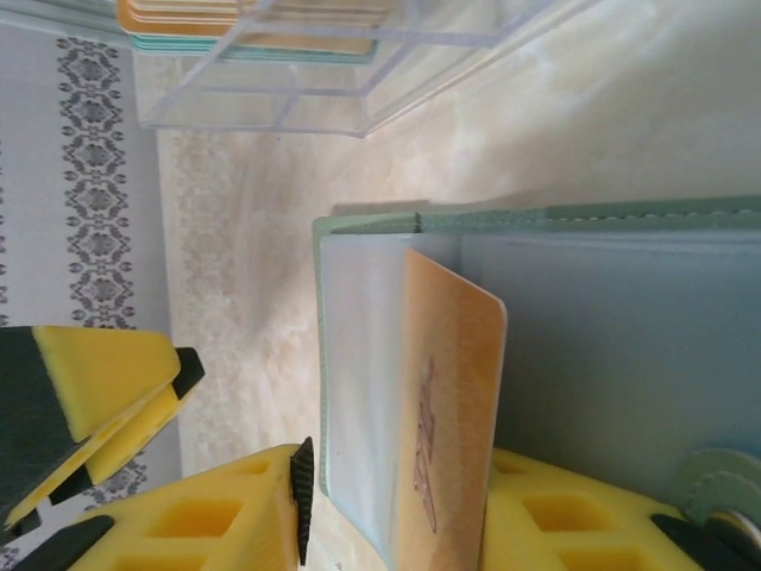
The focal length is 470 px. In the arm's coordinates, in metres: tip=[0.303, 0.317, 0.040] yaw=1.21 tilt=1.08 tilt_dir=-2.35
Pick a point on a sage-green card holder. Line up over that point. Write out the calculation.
Sage-green card holder: pixel (618, 332)
Spot straight below the gripper: (408, 460)
Error right in the image ≈ 0.030 m
Error up in the image ≈ 0.028 m
Image right, in the arm's axes = (cos(yaw), sin(yaw)) = (cos(1.21), sin(1.21)) = (0.353, 0.936)
Image up, in the arm's axes = (-sin(yaw), cos(yaw)) = (-0.936, 0.353)
Move = error right * image right + error up * image up = 0.030 * (0.353, 0.936) + 0.028 * (-0.936, 0.353) = (-0.016, 0.038) m
New position = tip + move = (0.303, 0.317) + (-0.016, 0.038) = (0.287, 0.355) m
Length of the move = sqrt((-0.016)^2 + 0.038^2) = 0.041 m
Lined up before moving (within 0.02 m)? 0.041 >= 0.02, so no
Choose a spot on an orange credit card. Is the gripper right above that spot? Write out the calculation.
Orange credit card: pixel (452, 405)
Spot straight below the gripper: (408, 460)
Error right in the image ≈ 0.017 m
Error up in the image ≈ 0.017 m
Image right, in the arm's axes = (cos(yaw), sin(yaw)) = (cos(1.21), sin(1.21)) = (0.353, 0.936)
Image up, in the arm's axes = (-sin(yaw), cos(yaw)) = (-0.936, 0.353)
Move = error right * image right + error up * image up = 0.017 * (0.353, 0.936) + 0.017 * (-0.936, 0.353) = (-0.010, 0.022) m
New position = tip + move = (0.303, 0.317) + (-0.010, 0.022) = (0.293, 0.339) m
Length of the move = sqrt((-0.010)^2 + 0.022^2) = 0.024 m
Lined up (within 0.02 m)? 0.024 >= 0.02, so no
